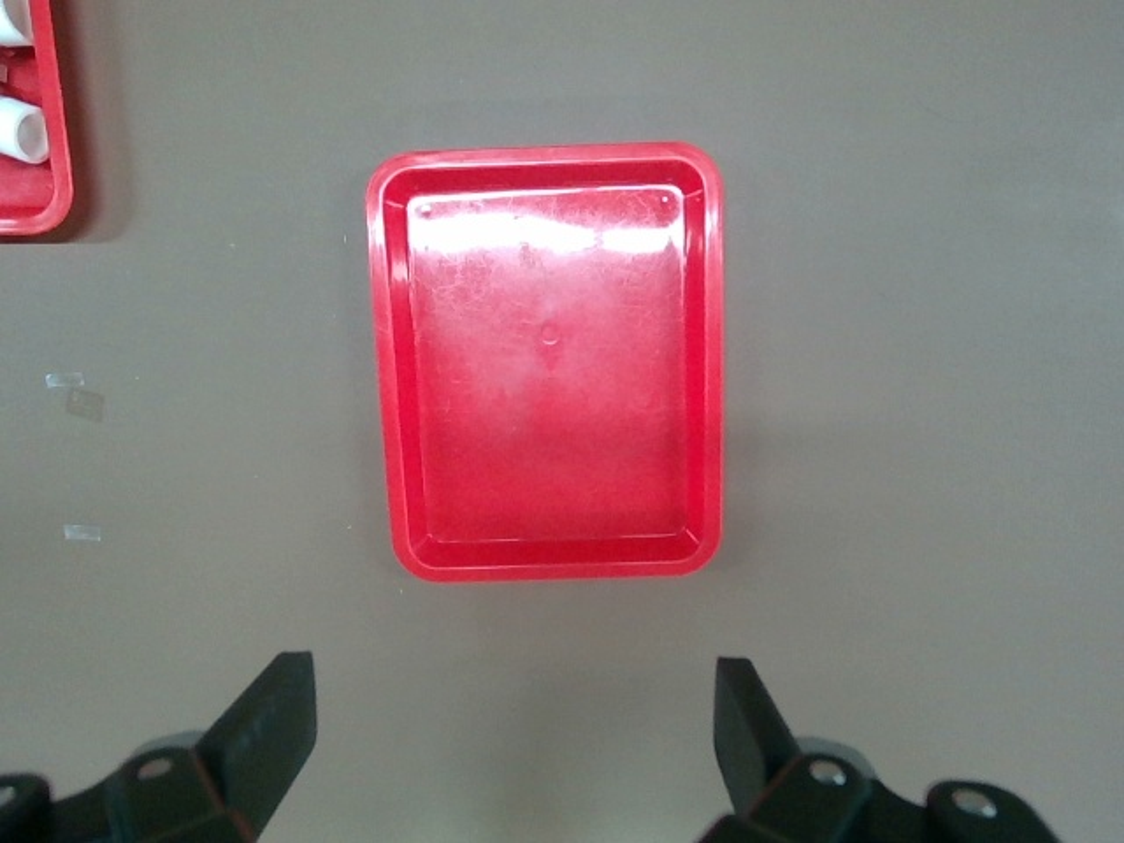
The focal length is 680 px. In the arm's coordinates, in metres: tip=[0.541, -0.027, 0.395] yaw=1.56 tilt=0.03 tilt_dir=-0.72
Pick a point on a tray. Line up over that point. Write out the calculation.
Tray: pixel (548, 280)
Going straight down, the gripper lands at: (557, 430)
Error right in the picture ≈ -0.005 m
Error up in the picture ≈ 0.121 m
Picture right, in the arm's axes = (cos(yaw), sin(yaw)) = (cos(1.56), sin(1.56)) = (0.011, 1.000)
Picture up, in the arm's axes = (-sin(yaw), cos(yaw)) = (-1.000, 0.011)
Move = error right × picture right + error up × picture up = -0.005 × (0.011, 1.000) + 0.121 × (-1.000, 0.011) = (-0.121, -0.004) m
Target = tip + move = (0.541, -0.027) + (-0.121, -0.004) = (0.420, -0.031) m
Length of the move = √((-0.121)² + (-0.004)²) = 0.121 m
Lined up before moving (within 0.02 m)? 0.121 ≥ 0.02, so no
